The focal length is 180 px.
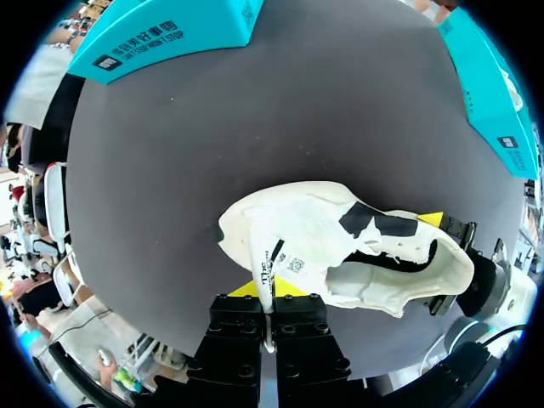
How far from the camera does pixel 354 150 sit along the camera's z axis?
0.190 metres

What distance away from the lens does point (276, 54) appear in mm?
176

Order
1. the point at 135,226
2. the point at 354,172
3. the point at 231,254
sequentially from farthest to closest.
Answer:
the point at 135,226
the point at 354,172
the point at 231,254

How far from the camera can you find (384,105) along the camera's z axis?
0.172 metres

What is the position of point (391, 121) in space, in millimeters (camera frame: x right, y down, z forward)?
(158, -113, 175)

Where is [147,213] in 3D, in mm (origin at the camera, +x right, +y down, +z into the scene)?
(-196, 9, 240)

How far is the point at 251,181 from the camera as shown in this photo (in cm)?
21.1

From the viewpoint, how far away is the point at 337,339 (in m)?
0.243

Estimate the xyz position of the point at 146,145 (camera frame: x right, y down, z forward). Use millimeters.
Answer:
(-192, -97, 219)

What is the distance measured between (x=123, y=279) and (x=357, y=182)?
19.15 inches

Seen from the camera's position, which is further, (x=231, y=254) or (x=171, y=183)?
(x=171, y=183)

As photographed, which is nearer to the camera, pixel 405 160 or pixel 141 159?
pixel 405 160

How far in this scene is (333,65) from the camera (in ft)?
0.558

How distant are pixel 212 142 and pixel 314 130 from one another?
0.126 meters

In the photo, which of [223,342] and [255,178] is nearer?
[223,342]

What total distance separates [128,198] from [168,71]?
0.738ft

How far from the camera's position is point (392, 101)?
0.552ft

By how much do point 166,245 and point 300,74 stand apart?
31.1 cm

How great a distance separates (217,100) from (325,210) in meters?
0.189

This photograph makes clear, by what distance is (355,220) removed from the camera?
150 mm

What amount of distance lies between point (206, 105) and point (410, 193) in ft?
0.971

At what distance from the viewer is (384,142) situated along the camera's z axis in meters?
0.182

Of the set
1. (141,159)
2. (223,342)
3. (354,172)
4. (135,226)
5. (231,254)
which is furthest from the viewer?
(135,226)
